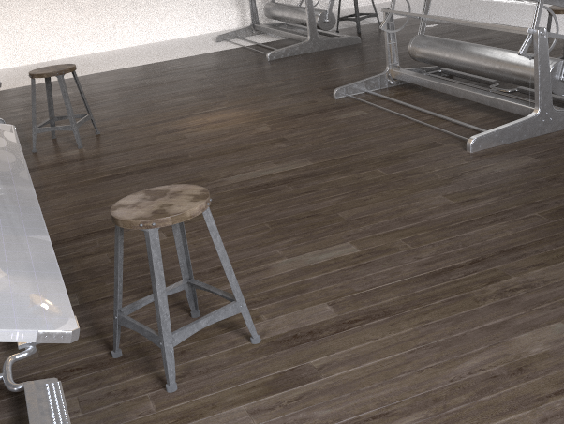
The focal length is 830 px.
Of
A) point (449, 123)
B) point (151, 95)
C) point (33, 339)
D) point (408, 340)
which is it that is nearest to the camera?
point (33, 339)

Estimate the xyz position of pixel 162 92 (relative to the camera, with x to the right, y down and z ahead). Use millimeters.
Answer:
(-1004, -1002, 6915)

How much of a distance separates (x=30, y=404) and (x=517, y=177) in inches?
96.1

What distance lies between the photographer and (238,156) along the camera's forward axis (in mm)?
4841

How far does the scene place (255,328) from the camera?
2.76 meters

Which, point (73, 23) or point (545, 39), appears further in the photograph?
point (73, 23)

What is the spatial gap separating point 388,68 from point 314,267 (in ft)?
9.99

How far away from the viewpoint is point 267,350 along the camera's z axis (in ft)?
8.91

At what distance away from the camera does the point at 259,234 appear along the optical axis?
3.66m

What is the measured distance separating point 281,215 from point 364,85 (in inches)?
93.6

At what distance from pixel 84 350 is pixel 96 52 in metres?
7.39

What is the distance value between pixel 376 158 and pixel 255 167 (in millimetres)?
668

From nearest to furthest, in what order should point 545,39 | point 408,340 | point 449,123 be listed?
1. point 408,340
2. point 545,39
3. point 449,123

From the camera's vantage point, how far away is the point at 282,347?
2718 mm

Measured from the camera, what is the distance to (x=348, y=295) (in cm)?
300

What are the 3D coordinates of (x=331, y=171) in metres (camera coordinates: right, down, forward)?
(0.26, -0.21, 4.35)

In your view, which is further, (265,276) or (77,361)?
(265,276)

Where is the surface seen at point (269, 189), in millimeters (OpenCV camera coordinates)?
(-64, -118, 4209)

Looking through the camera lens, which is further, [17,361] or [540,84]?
[540,84]

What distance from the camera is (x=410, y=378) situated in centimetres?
246

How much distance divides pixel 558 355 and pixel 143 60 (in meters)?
6.93

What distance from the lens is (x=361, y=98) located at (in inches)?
228

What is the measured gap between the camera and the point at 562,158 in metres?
4.08
